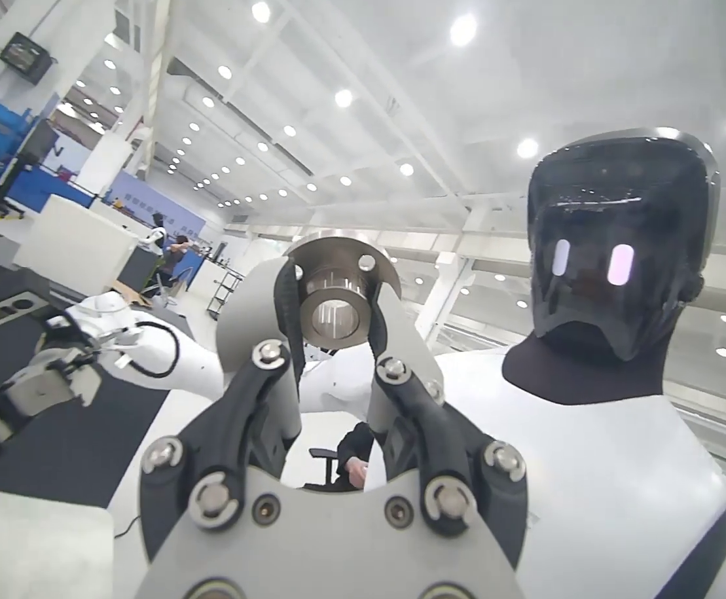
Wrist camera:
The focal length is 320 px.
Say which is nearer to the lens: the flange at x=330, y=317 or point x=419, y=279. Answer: The flange at x=330, y=317.
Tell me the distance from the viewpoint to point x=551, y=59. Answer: 11.8 ft.
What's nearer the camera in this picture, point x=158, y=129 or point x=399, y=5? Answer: Point x=399, y=5.
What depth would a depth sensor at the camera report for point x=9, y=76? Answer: 11.1 ft.
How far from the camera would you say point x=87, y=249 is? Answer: 2.9 ft.
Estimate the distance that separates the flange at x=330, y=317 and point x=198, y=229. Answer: 27.1 ft.
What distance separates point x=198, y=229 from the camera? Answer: 23.6 ft.
